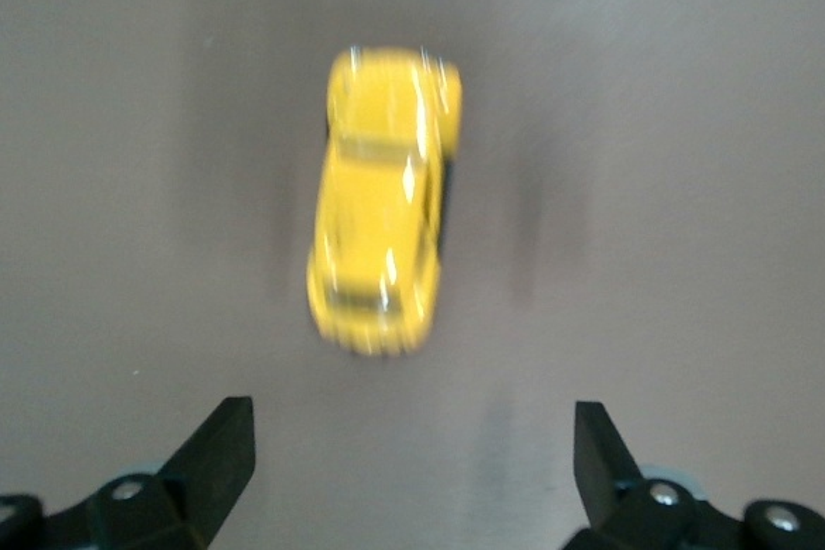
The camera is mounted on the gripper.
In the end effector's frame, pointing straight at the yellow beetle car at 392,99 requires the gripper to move up.
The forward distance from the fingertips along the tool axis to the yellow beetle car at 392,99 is 1.1 centimeters.
